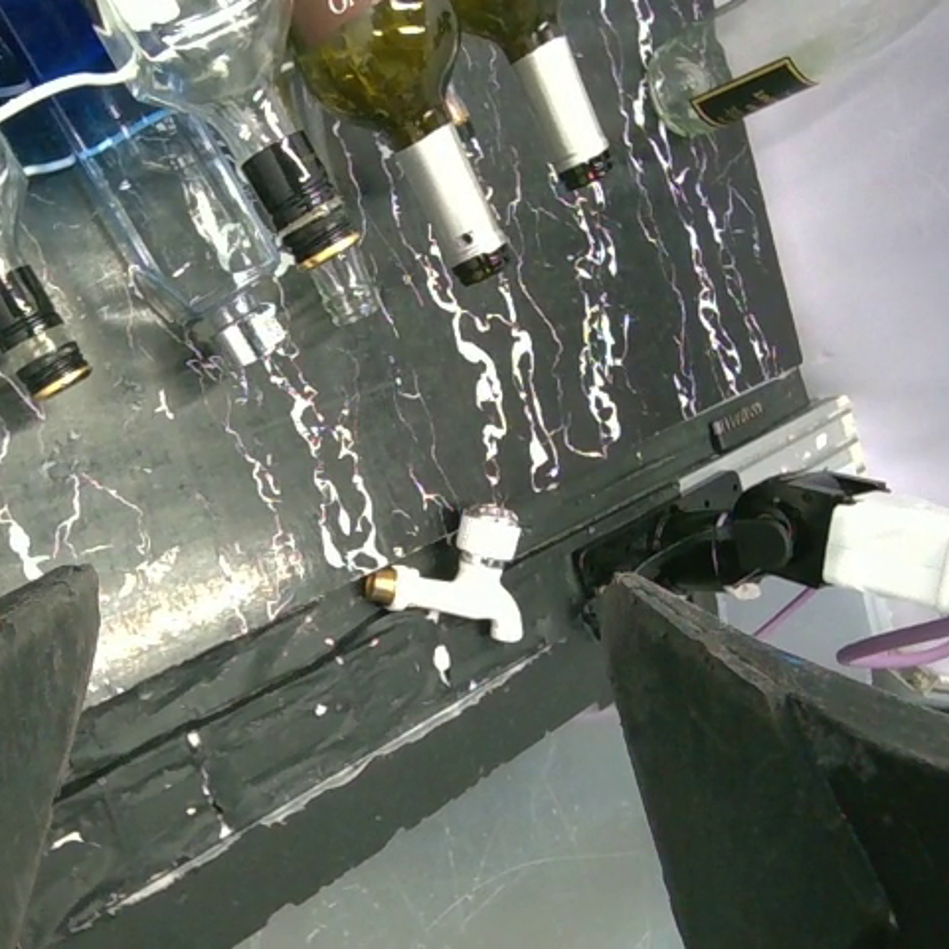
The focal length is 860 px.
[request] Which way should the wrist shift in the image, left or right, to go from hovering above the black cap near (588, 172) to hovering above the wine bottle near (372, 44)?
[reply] left
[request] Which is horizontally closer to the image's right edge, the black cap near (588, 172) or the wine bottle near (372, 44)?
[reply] the black cap
